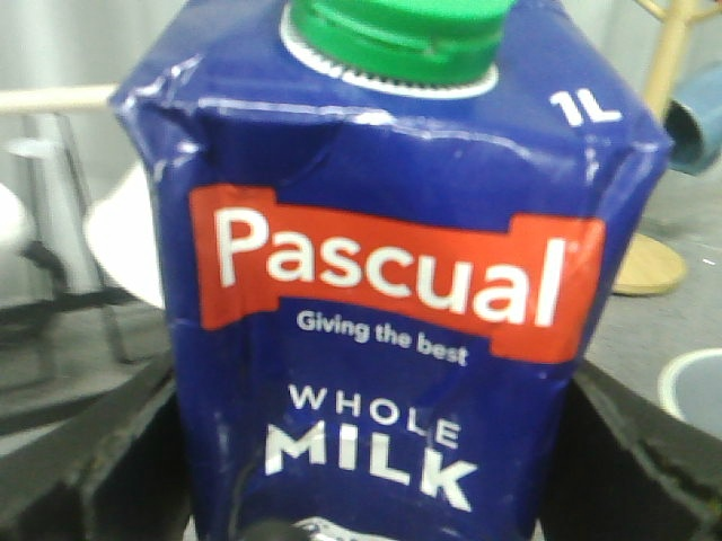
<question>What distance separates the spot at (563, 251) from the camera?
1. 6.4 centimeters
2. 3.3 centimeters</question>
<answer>1</answer>
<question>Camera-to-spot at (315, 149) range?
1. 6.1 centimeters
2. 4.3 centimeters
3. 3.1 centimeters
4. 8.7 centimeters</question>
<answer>1</answer>
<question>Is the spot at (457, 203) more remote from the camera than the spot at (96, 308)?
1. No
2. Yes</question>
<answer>1</answer>
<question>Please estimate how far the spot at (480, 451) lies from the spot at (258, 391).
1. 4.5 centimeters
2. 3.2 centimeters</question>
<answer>2</answer>
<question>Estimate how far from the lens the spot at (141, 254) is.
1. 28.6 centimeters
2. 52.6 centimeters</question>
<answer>1</answer>
